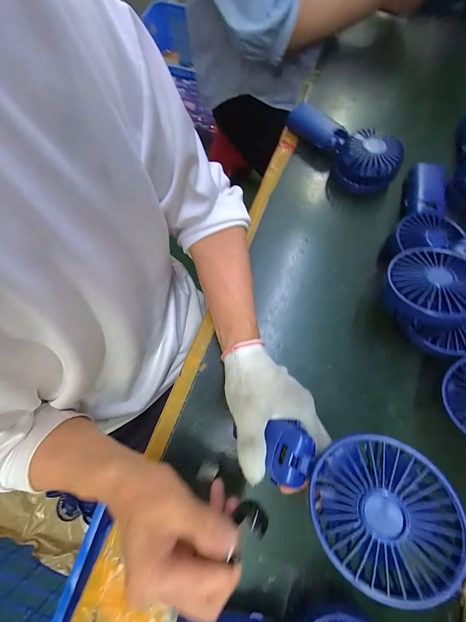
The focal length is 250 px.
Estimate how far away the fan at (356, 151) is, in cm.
37.6
